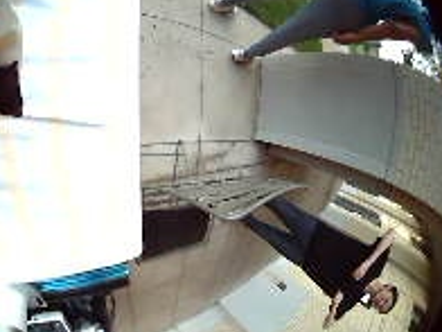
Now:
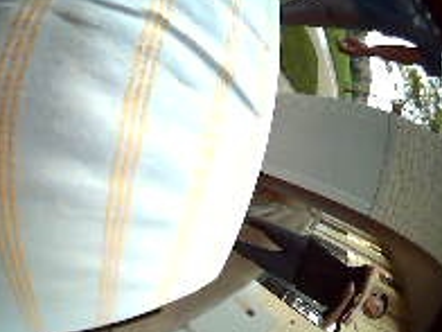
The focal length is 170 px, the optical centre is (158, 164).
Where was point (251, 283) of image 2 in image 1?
[280, 257]
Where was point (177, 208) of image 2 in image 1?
[51, 204]
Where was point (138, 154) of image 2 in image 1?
[16, 182]
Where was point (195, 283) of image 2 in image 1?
[109, 256]
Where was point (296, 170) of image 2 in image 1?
[304, 136]
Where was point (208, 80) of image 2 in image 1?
[40, 130]
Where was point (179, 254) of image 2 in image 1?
[71, 232]
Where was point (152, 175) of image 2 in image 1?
[27, 189]
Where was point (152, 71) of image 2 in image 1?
[7, 144]
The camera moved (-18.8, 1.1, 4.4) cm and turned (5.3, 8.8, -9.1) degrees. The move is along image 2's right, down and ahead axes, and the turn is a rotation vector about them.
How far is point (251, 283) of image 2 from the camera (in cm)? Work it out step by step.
Match in image 1: (280, 257)
Lens distortion: too large to triangulate
Depth by eye ~ 325.2 cm
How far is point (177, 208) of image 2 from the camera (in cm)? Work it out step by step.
Match in image 1: (51, 204)
Lens distortion: too large to triangulate
Depth by eye ~ 12.4 cm
